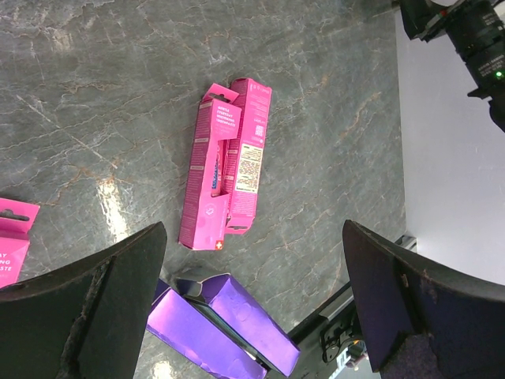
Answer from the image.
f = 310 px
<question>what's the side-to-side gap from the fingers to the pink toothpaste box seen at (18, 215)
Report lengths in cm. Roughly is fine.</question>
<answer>left 18 centimetres</answer>
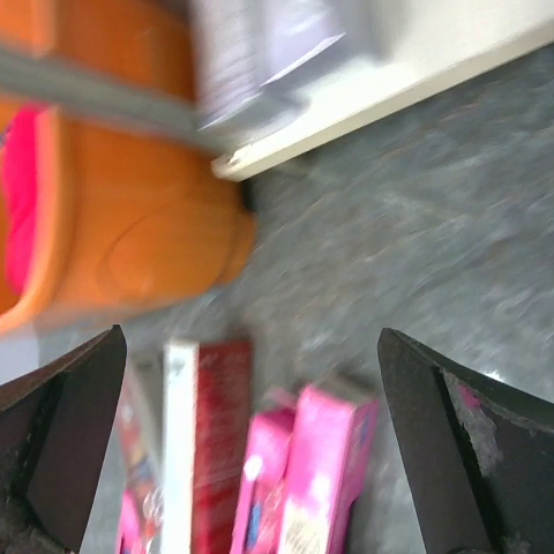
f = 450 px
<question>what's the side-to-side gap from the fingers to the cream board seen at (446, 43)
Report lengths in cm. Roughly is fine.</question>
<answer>right 8 centimetres</answer>
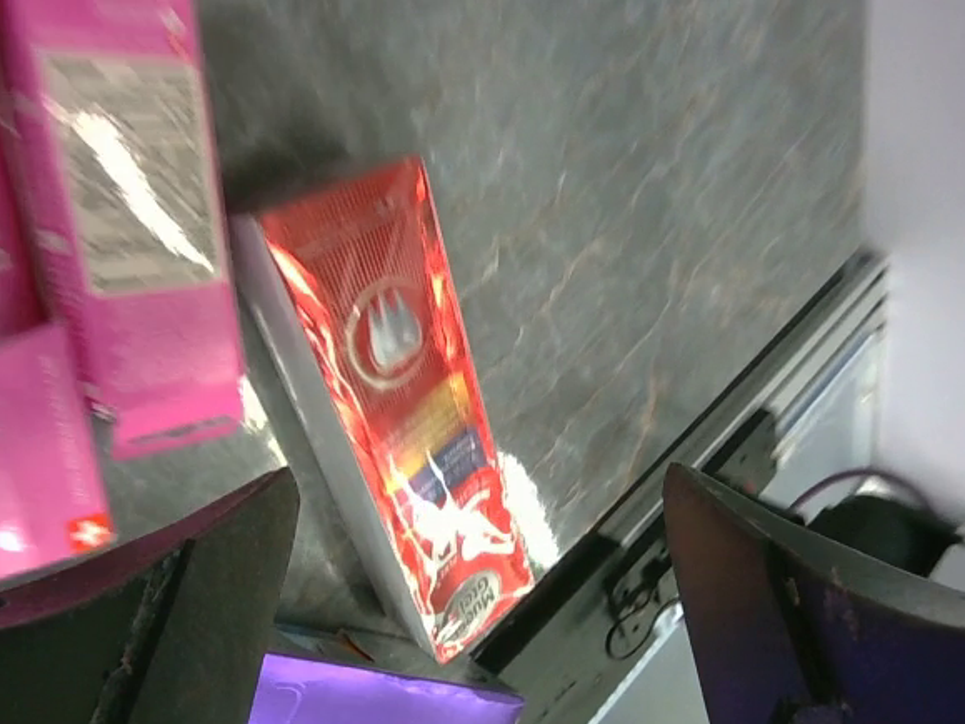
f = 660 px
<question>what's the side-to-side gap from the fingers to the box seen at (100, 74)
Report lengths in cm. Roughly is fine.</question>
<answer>left 9 centimetres</answer>
